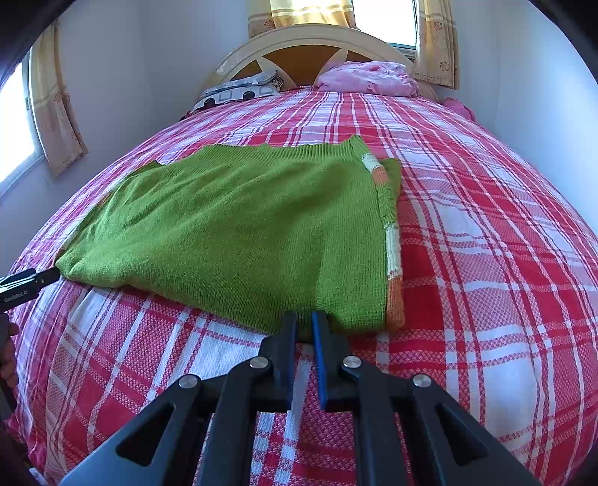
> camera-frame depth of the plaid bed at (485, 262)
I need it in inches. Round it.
5 in
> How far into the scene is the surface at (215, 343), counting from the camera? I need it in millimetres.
119 mm
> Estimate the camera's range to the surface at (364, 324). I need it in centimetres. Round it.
10 cm
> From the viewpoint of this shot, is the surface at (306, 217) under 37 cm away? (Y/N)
Y
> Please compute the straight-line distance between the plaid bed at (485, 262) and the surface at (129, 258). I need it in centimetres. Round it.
28 cm
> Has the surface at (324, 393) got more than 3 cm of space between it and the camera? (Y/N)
Y
